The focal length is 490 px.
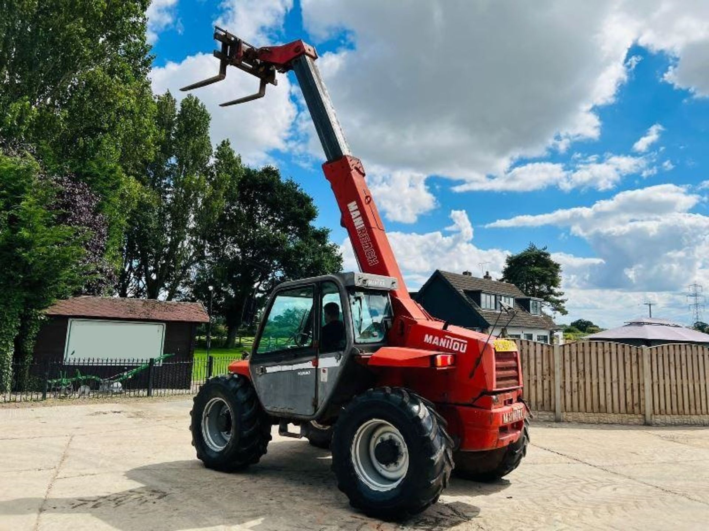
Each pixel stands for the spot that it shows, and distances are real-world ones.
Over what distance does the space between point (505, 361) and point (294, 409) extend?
93.5 inches

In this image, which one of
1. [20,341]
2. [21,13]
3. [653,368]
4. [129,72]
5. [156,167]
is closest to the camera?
[653,368]

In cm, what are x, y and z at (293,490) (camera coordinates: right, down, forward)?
(-67, 244, 537)

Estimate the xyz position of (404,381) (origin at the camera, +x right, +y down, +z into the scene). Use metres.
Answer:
(0.53, 1.23, 5.28)

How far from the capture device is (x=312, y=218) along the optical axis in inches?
1522

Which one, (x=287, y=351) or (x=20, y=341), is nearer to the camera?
(x=287, y=351)

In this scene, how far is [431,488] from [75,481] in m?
4.08

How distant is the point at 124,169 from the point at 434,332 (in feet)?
80.4

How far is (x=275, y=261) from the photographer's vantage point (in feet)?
119

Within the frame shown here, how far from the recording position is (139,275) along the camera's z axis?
3553 centimetres

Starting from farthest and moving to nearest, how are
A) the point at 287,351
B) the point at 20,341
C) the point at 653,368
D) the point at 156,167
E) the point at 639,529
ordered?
the point at 156,167 > the point at 20,341 > the point at 653,368 > the point at 287,351 > the point at 639,529

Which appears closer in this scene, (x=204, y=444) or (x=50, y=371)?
(x=204, y=444)

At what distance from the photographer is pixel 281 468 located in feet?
20.9

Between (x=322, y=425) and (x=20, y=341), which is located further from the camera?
(x=20, y=341)

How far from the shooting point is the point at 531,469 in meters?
6.57

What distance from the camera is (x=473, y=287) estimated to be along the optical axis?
37125mm

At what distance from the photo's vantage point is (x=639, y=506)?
507 centimetres

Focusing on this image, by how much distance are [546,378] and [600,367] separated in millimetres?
1161

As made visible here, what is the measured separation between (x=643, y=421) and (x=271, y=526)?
30.7 ft

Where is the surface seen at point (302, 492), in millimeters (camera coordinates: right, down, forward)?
(-550, 2429, 5281)

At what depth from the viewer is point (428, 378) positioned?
525 cm

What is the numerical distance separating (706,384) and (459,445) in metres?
8.74

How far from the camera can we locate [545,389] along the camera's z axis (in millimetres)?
11117
